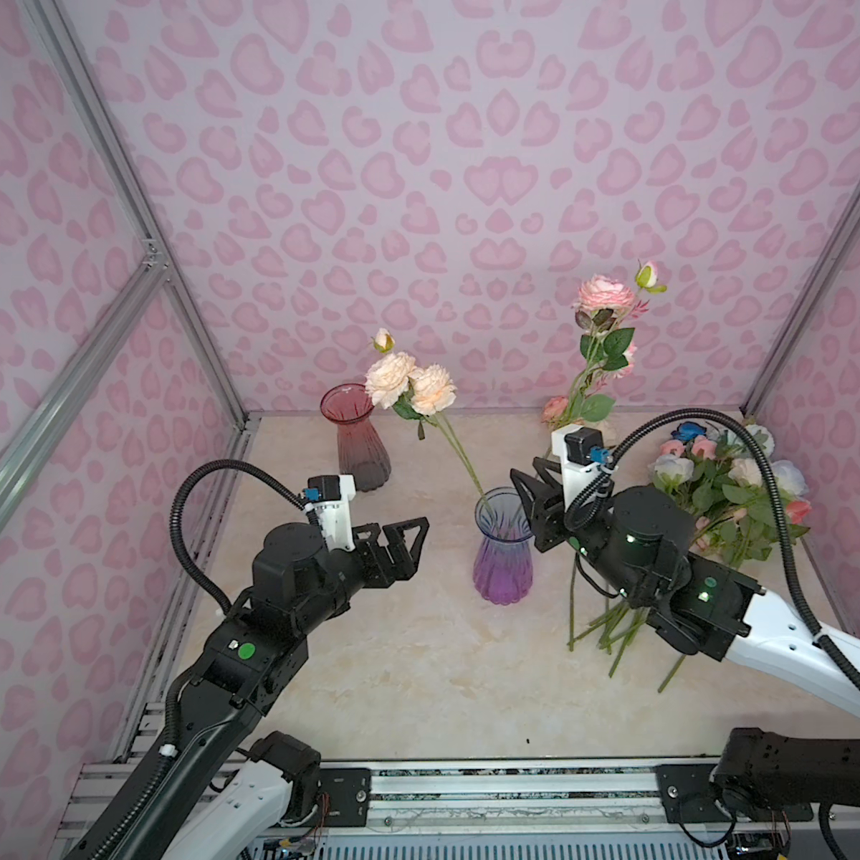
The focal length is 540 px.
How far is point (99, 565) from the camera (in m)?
0.829
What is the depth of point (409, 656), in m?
0.881
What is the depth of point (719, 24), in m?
0.737
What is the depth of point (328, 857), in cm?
71.0
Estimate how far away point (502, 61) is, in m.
0.771
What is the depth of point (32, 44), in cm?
69.3
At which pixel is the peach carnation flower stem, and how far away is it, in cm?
(418, 394), 70.5 cm
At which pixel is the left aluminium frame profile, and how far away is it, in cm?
(159, 273), 90.7 cm
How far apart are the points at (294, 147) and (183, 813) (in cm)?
88.5
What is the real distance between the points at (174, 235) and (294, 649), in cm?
79.6
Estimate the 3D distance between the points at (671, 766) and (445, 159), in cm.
98.6
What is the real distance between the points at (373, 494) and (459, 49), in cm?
75.1
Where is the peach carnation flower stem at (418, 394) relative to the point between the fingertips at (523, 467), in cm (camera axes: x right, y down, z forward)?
-13.4, -9.5, 3.7
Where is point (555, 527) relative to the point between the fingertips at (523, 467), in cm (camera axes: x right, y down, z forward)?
2.6, 6.4, -8.1
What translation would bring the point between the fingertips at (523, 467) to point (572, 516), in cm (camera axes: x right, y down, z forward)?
3.6, 4.7, -12.6
